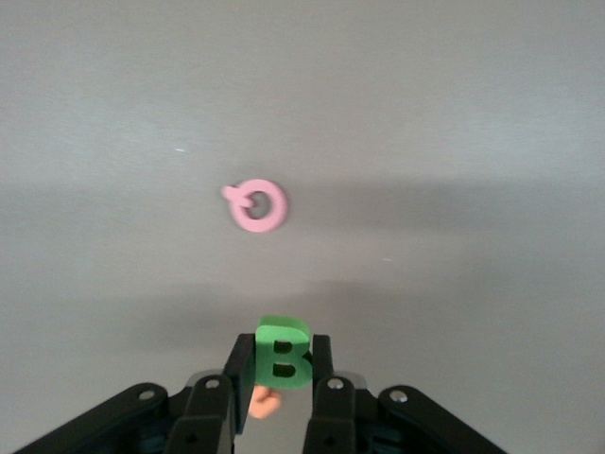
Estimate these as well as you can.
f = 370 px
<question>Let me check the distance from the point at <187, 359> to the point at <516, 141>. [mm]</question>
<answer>roughly 257 mm</answer>
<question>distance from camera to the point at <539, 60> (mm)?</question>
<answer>It's roughly 223 mm from the lens.</answer>
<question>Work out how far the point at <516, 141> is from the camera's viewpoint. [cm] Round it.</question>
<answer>About 23 cm.</answer>
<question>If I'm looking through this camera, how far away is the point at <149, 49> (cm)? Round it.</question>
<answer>The depth is 21 cm.</answer>
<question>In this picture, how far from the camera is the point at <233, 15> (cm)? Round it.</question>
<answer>It's about 21 cm away.</answer>
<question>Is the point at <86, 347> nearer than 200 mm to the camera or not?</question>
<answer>Nope</answer>
